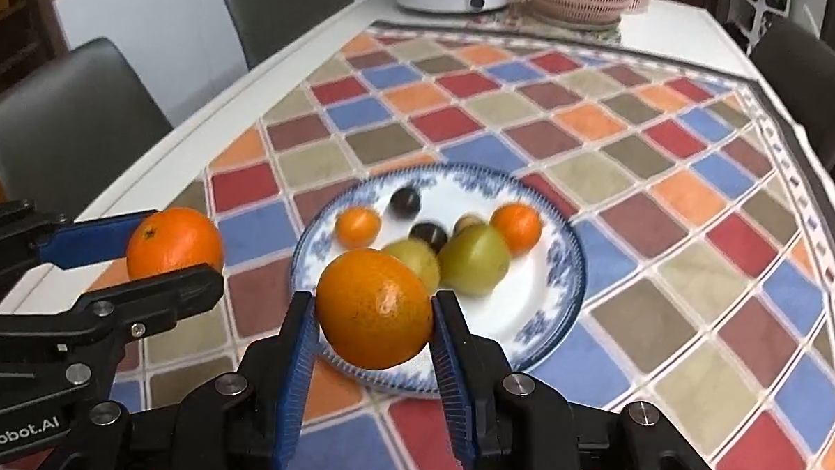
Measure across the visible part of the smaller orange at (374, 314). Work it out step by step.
Actual size ≈ 3.3 cm
Edges: (366, 248), (382, 369)
Apparent size = √((382 − 366)² + (369 − 248)²) = 122 px
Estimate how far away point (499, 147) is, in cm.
42.3
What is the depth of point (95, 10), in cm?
78.8
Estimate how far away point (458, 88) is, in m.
0.529
